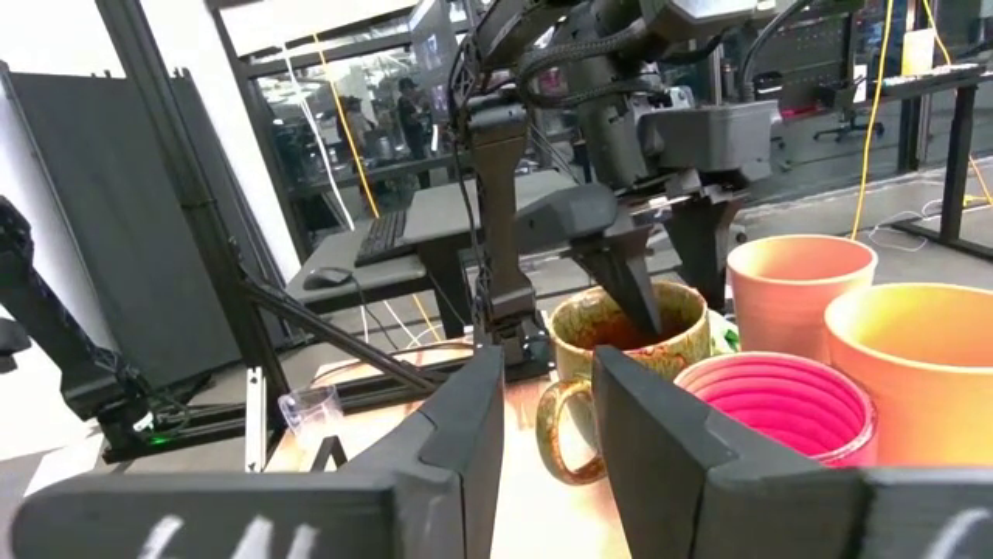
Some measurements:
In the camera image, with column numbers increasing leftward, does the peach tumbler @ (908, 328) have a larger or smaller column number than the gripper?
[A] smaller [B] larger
A
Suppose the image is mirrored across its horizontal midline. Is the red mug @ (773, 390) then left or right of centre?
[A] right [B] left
A
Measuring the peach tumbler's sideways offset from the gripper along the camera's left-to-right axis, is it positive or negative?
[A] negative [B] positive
B
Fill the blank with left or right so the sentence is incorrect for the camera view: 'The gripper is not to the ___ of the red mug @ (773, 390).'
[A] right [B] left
B
